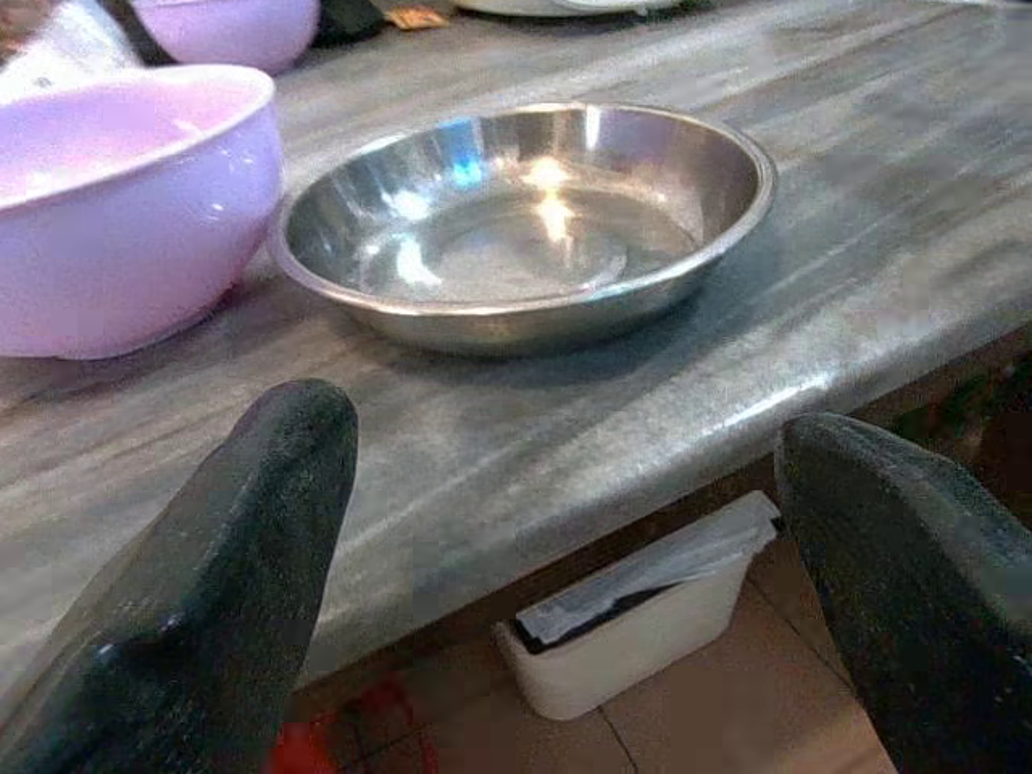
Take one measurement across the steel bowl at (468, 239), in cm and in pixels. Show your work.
Physical span ≈ 14.0 cm
Endpoints: (284, 269), (771, 190)
Span in pixels = √((771 - 284)² + (269 - 190)²) = 493 px
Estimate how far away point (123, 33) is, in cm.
48.5
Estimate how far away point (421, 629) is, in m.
0.139
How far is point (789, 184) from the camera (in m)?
0.244
